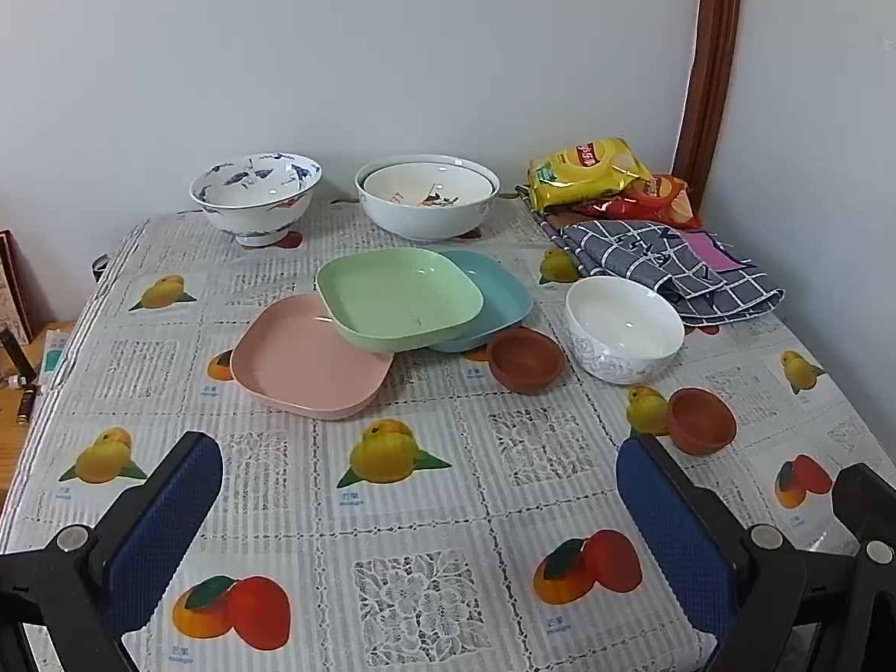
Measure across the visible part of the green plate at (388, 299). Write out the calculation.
Real size: about 14.0 cm
Opposite edges: (329, 311), (475, 285)
Size in pixels = sqrt((475 - 329)^2 + (311 - 285)^2) = 148 px
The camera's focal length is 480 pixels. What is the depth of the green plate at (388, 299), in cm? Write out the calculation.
Distance from the camera = focal length * real size / size in pixels = 480 * 14.0 / 148 = 45.4 cm
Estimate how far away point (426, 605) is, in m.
0.26
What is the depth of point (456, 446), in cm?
37.0
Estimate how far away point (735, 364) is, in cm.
44.8
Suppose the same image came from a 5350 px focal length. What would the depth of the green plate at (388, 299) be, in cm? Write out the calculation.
Distance from the camera = focal length * real size / size in pixels = 5350 * 14.0 / 148 = 506.1 cm
